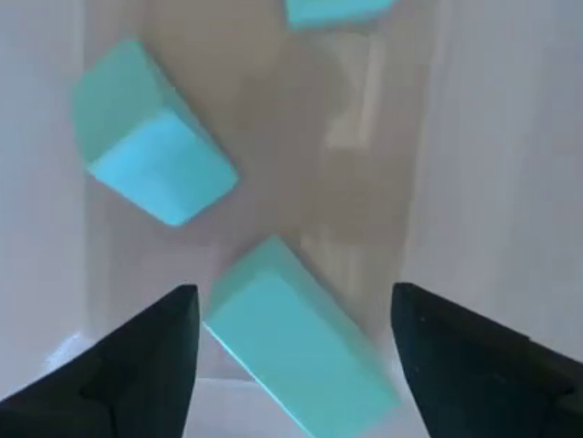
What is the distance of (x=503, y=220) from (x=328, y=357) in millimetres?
80

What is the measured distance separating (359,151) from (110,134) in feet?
0.266

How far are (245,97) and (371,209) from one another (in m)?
0.058

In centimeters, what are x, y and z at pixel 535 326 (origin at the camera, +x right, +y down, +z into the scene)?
(8.9, 3.9, 17.5)

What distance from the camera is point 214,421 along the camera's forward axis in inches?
7.08

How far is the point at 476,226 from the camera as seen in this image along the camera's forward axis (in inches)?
6.53

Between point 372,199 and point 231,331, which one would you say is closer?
point 231,331

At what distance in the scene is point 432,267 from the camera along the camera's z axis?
169 millimetres

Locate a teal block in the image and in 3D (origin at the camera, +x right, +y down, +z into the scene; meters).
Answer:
(301, 340), at (0.003, 0.036, 0.135)

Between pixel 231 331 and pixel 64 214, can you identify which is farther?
pixel 64 214

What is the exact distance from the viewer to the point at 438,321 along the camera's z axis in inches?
3.37

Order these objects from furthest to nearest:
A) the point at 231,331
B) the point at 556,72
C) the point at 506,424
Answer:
the point at 556,72
the point at 231,331
the point at 506,424

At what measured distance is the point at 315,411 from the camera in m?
0.139

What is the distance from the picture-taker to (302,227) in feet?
0.541

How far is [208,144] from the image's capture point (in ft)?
0.459

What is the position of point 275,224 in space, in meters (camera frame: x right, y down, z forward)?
(-0.006, 0.002, 0.164)

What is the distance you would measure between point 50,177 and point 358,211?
0.363ft

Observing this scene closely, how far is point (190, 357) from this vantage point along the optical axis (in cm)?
9.1

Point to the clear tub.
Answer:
[13, 187]
